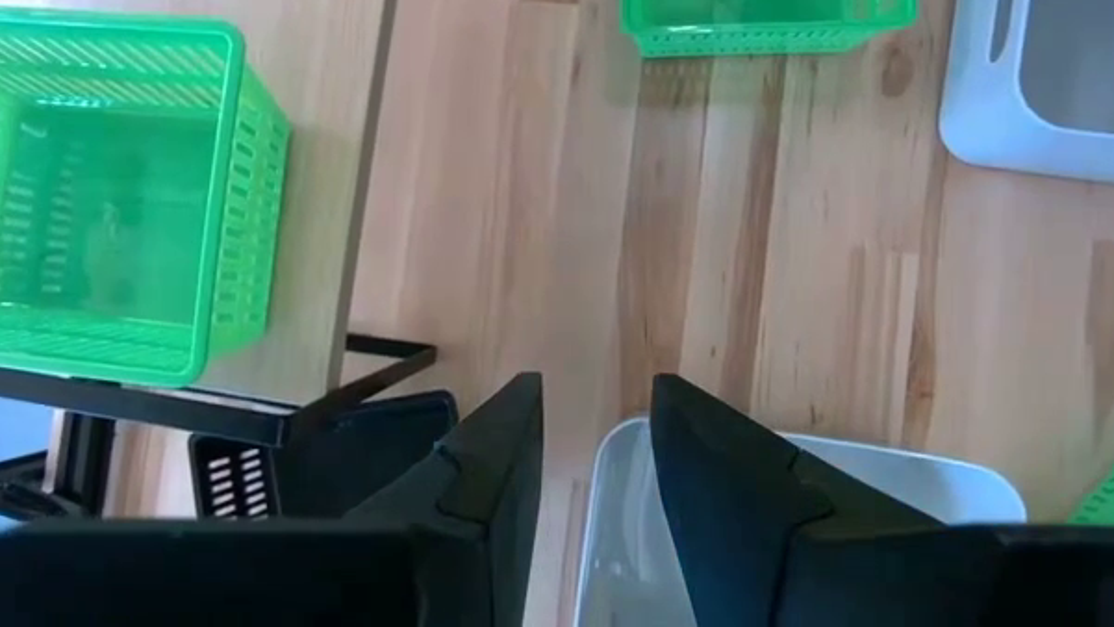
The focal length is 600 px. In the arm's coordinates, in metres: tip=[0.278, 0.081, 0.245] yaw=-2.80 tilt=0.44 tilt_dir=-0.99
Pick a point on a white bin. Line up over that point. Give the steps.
White bin: pixel (1003, 114)
Where the gripper would land: (620, 364)
Offset right in the picture ≈ 0.191 m
Offset up in the picture ≈ 0.123 m
Picture right, in the arm's axes = (cos(yaw), sin(yaw)) = (cos(-2.80), sin(-2.80)) = (-0.942, -0.335)
Picture up, in the arm's axes = (-sin(yaw), cos(yaw)) = (0.335, -0.942)
Move = offset right × picture right + offset up × picture up = 0.191 × (-0.942, -0.335) + 0.123 × (0.335, -0.942) = (-0.139, -0.180) m
Goal = tip + move = (0.278, 0.081) + (-0.139, -0.180) = (0.139, -0.099) m
Length of the move = √((-0.139)² + (-0.180)²) = 0.227 m
Already lined up (within 0.02 m)? 0.227 ≥ 0.02, so no
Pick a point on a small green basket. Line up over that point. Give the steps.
Small green basket: pixel (1111, 507)
Where the gripper would land: (620, 364)
Offset right in the picture ≈ 0.264 m
Offset up in the picture ≈ -0.078 m
Picture right, in the arm's axes = (cos(yaw), sin(yaw)) = (cos(-2.80), sin(-2.80)) = (-0.942, -0.335)
Picture up, in the arm's axes = (-sin(yaw), cos(yaw)) = (0.335, -0.942)
Move = offset right × picture right + offset up × picture up = 0.264 × (-0.942, -0.335) + (-0.078) × (0.335, -0.942) = (-0.275, -0.015) m
Goal = tip + move = (0.278, 0.081) + (-0.275, -0.015) = (0.003, 0.066) m
Length of the move = √((-0.275)² + (-0.015)²) = 0.275 m
Already lined up (within 0.02 m)? 0.275 ≥ 0.02, so no
